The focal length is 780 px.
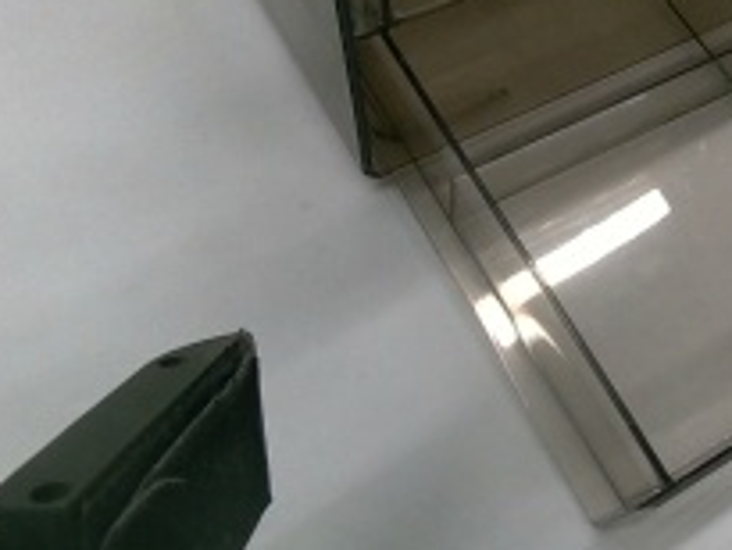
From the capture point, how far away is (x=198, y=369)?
8.4 centimetres

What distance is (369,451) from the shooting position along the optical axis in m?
0.142

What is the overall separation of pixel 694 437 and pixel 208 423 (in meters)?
0.097

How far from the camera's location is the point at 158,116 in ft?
0.577

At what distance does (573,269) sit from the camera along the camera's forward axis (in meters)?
0.154

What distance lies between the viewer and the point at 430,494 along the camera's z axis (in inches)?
5.44

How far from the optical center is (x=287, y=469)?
0.143 meters

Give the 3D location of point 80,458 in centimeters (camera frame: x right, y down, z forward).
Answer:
(-2.3, 1.6, 6.9)

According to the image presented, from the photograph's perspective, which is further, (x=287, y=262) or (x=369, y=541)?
(x=287, y=262)

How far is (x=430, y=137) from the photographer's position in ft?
0.525

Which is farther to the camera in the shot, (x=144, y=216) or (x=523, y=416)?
(x=144, y=216)

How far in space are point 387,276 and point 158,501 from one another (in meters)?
0.089

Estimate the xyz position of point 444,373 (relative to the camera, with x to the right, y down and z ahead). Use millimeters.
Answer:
(15, 19, 147)

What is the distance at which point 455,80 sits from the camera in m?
0.171

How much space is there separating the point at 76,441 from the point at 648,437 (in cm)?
10.3

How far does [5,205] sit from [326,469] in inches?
3.32

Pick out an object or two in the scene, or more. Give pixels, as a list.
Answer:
- clear compartment box (676, 230)

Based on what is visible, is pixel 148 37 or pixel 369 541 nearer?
pixel 369 541
